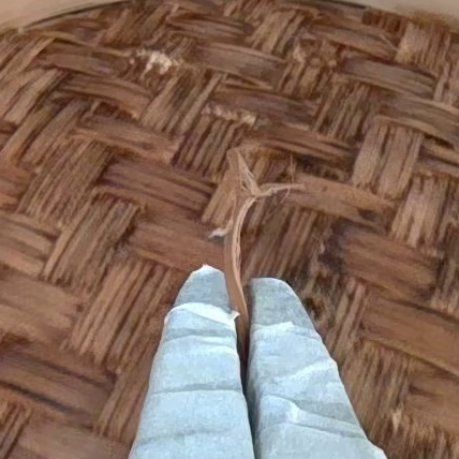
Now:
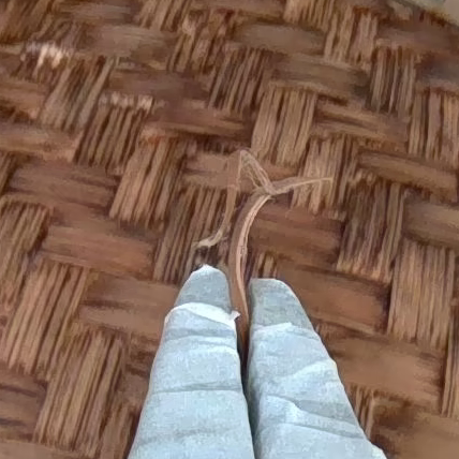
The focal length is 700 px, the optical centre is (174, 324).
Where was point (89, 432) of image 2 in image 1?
out of view
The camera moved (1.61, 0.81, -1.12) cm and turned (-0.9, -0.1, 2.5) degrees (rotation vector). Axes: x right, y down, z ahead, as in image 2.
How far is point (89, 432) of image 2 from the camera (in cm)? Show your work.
In image 1: out of view, so can't triangulate
Depth ≈ 14.9 cm
